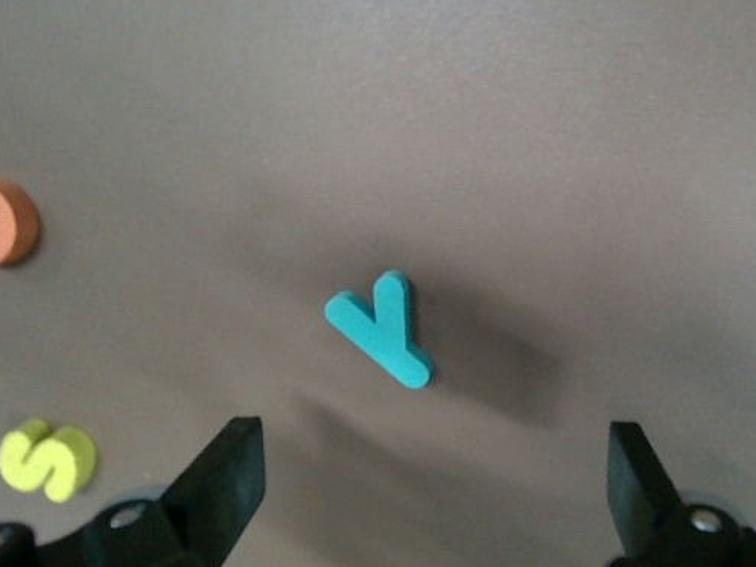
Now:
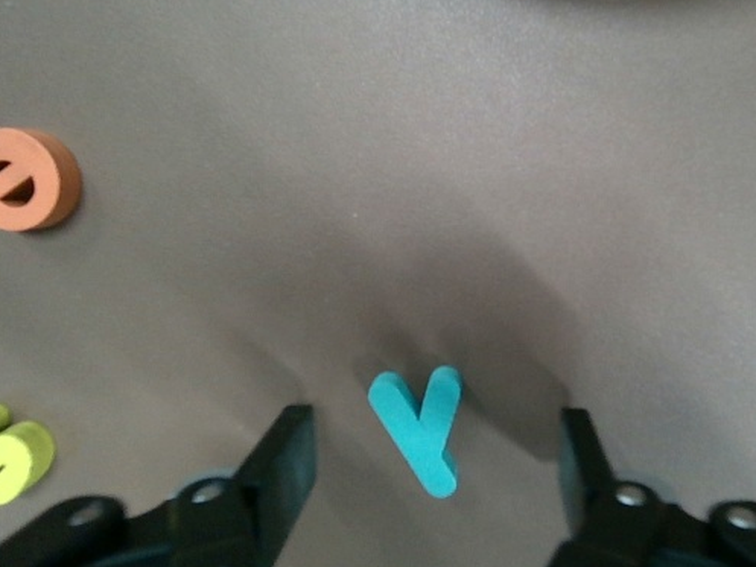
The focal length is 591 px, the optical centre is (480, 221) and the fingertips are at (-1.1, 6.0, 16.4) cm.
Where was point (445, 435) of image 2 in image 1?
[403, 329]
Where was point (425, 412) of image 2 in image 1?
[379, 315]
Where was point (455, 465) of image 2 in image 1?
[422, 354]
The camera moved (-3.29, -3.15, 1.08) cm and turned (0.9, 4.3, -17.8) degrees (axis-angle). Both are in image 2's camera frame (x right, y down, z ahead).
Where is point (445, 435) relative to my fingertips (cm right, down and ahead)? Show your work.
Match in image 1: (403, 329)
Lens distortion: small
Corrected for the turn = (403, 329) rotated by (-0.9, -4.3, 17.8) degrees = (326, 304)
Shift in y = 304 - 435 = -131 px
Pixels from centre = 304 - 221 = 83 px
Depth = (focal length × move down - pixels from centre × move ahead) / shift = (591 × (-3.15) - 83 × 1.08) / (-131) = (-1861.65 - 89.64) / (-131) = -1951.29 / (-131) = 14.9 cm
Right of the camera = (x - centre x) × depth / focal length = (445 - 480) × 14.9 / 591 = -0.9 cm
Down from the camera = (y - centre y) × depth / focal length = (435 - 221) × 14.9 / 591 = 5.4 cm
From the fingertips = (right, down, depth) - fingertips = (-0.9, 5.4, 14.9) - (-1.1, 6.0, 16.4) = (0.2, -0.6, -1.5) cm
If I closed now, would that point be between the fingertips? yes
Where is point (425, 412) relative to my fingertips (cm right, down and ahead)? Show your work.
Match in image 1: (379, 315)
Lens distortion: small
Corrected for the turn = (379, 315) rotated by (-0.9, -4.3, 17.8) degrees = (307, 283)
Shift in y = 283 - 412 = -129 px
Pixels from centre = 283 - 221 = 62 px
Depth = (focal length × move down - pixels from centre × move ahead) / shift = (591 × (-3.15) - 62 × 1.08) / (-129) = (-1861.65 - 66.96) / (-129) = -1928.61 / (-129) = 15.0 cm
Right of the camera = (x - centre x) × depth / focal length = (425 - 480) × 15.0 / 591 = -1.4 cm
Down from the camera = (y - centre y) × depth / focal length = (412 - 221) × 15.0 / 591 = 4.8 cm
From the fingertips = (right, down, depth) - fingertips = (-1.4, 4.8, 15.0) - (-1.1, 6.0, 16.4) = (-0.3, -1.2, -1.4) cm
If I closed now, would that point be between the fingertips? maybe
